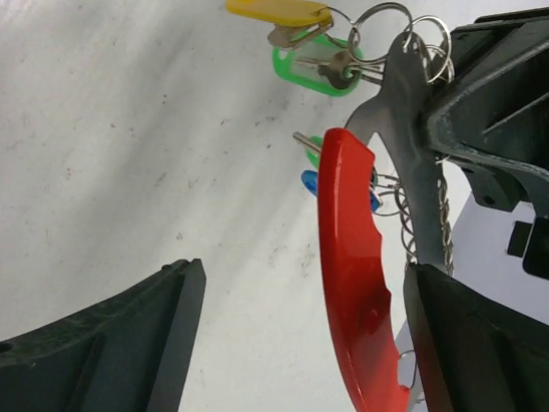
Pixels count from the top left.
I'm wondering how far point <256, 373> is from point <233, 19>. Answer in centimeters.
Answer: Straight-line distance, point <233, 19> to point <256, 373>: 31.6 cm.
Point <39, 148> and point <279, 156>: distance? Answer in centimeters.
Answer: The vector from point <39, 148> to point <279, 156> has a length of 17.0 cm.
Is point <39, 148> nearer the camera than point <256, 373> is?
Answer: Yes.
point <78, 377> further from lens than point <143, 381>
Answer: No.
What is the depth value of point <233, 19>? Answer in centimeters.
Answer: From the viewpoint of this photo, point <233, 19> is 27.0 cm away.
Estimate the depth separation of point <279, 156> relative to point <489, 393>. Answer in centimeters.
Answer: Point <279, 156> sits deeper in the scene than point <489, 393>, by 26.4 cm.
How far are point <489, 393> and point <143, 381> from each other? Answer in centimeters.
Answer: Straight-line distance, point <489, 393> to point <143, 381>: 7.3 cm.
